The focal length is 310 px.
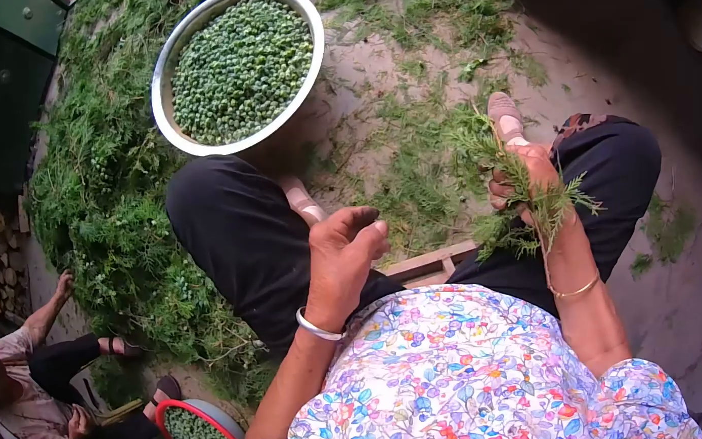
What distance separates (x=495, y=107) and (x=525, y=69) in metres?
0.194

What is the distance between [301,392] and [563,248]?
320 mm

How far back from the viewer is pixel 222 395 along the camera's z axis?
0.799 meters

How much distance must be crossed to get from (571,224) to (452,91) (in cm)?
55.0

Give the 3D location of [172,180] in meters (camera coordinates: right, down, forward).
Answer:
(-0.215, -0.039, 0.327)

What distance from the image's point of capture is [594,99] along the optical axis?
65.3 cm

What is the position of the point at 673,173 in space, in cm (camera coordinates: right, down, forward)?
(104.7, -10.7, 59.1)

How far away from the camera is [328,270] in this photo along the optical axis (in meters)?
0.292

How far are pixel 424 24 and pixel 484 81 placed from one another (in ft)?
0.752

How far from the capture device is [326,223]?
1.016 ft

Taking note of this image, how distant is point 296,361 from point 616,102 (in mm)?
1052

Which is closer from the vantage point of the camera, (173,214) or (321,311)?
(321,311)

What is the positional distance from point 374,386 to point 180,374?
3.104ft

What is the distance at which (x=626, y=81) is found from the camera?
0.648 metres

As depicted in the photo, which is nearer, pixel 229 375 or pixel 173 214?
pixel 173 214

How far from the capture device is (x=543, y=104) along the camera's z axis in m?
0.687

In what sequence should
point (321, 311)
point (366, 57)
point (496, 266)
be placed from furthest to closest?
point (366, 57) → point (496, 266) → point (321, 311)

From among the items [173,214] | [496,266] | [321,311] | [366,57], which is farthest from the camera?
[366,57]

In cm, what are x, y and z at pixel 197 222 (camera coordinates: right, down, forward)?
(-16.9, 0.7, 31.4)

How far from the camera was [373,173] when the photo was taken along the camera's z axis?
28.78 inches

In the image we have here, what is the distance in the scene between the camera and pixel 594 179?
30.0cm

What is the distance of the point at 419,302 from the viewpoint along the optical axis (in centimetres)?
33.8
